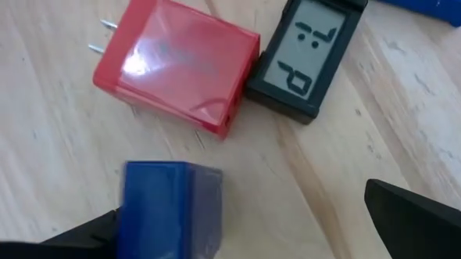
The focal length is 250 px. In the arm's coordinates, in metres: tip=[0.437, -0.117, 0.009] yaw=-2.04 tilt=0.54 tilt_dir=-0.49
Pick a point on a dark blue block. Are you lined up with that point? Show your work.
Dark blue block: pixel (168, 223)
Spot straight below the gripper: (273, 187)
Gap right in the picture ≈ -0.030 m
Gap up in the picture ≈ -0.009 m
Picture right, in the arm's axes = (cos(yaw), sin(yaw)) = (cos(-2.04), sin(-2.04)) = (-0.452, -0.892)
Picture up, in the arm's axes = (-sin(yaw), cos(yaw)) = (0.892, -0.452)
Move = gap right × picture right + gap up × picture up = -0.030 × (-0.452, -0.892) + (-0.009) × (0.892, -0.452) = (0.006, 0.031) m
Goal = tip + move = (0.437, -0.117) + (0.006, 0.031) = (0.443, -0.086) m
Length of the move = √(0.006² + 0.031²) = 0.032 m
Lined up (within 0.02 m)? 0.032 ≥ 0.02, so no
